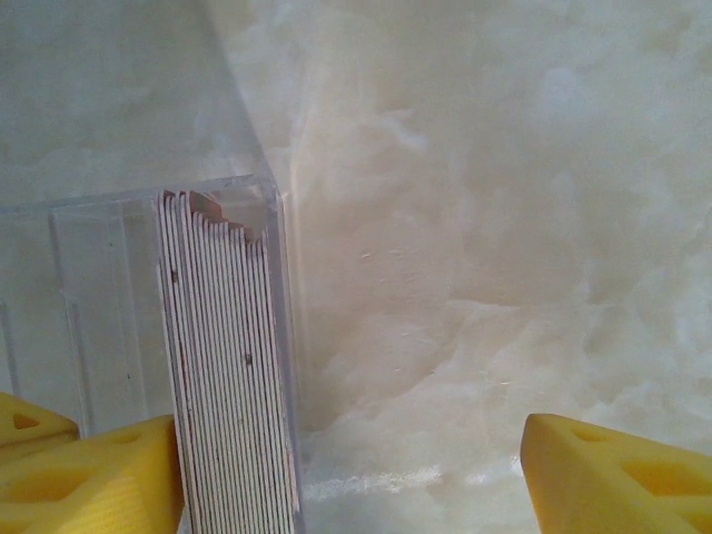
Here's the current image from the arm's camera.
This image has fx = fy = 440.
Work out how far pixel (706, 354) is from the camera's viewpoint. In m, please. 0.137m
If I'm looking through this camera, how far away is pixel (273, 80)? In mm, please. 151mm
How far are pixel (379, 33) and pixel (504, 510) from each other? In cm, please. 17.0cm
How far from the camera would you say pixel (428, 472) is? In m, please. 0.158m
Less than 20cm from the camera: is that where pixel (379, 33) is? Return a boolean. True
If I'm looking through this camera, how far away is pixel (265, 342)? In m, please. 0.077m
